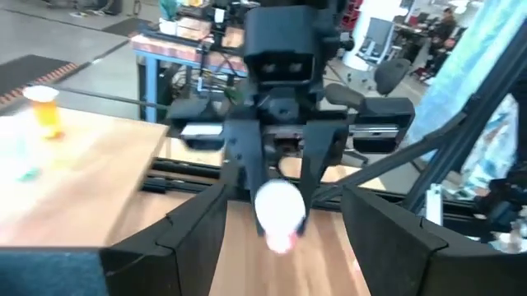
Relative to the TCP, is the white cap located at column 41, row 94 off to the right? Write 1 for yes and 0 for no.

0

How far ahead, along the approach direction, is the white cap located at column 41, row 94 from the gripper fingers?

230 millimetres

